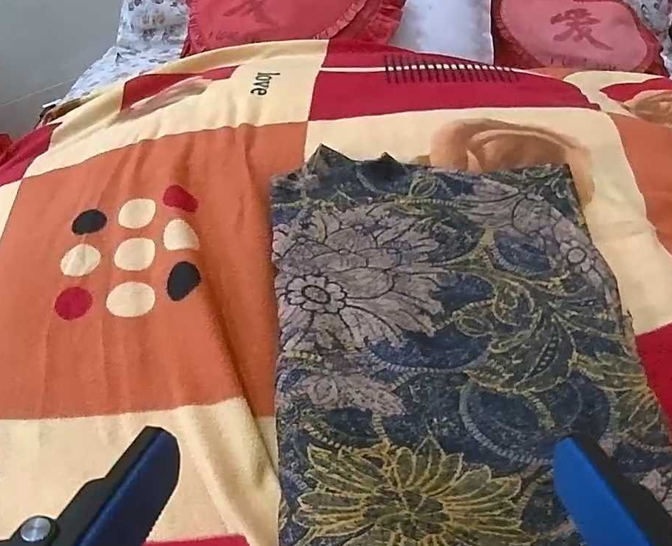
Any idea how far the surface at x=496, y=21 is from the surface at x=131, y=297? A rough figure will do. Answer: About 874 millimetres
Give a pixel on a dark blue floral garment, and its distance along the optical axis in millimetres. It may not be in the frame, in which case answer 'null'. Answer: x=442, y=360, 247 millimetres
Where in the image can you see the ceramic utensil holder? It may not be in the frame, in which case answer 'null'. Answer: null
Estimate how far from the lens the surface at x=83, y=232 is. A rough figure will do. Answer: About 349 millimetres
